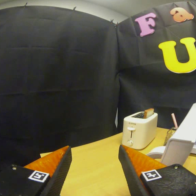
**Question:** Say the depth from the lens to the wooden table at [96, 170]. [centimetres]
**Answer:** It's 31.9 cm away.

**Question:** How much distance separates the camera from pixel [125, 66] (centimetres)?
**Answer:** I'd estimate 95.4 cm.

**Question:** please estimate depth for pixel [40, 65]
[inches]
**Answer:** It's roughly 26.5 in from the lens.

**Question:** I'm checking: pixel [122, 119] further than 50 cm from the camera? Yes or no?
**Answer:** Yes

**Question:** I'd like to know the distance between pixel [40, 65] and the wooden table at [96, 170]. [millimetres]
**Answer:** Just about 771 mm.

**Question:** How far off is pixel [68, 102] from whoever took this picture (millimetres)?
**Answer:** Depth: 780 mm.

